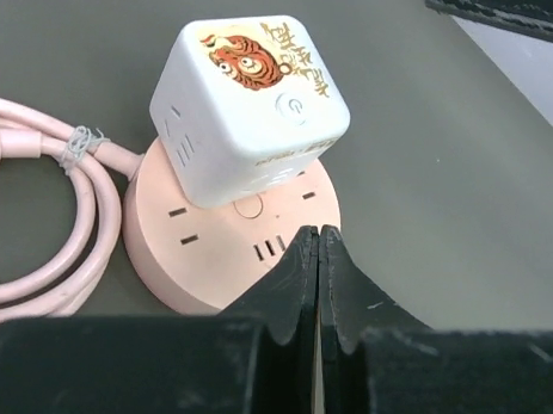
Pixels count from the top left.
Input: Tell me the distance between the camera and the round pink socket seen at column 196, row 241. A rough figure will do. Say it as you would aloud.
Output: twenty centimetres
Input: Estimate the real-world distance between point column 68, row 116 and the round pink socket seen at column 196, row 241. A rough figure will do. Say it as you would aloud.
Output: nine centimetres
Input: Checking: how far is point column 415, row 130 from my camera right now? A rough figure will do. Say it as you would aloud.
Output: thirty-four centimetres
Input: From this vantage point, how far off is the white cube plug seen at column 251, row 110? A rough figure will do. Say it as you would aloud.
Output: sixteen centimetres
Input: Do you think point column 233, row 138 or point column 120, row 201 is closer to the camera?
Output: point column 233, row 138
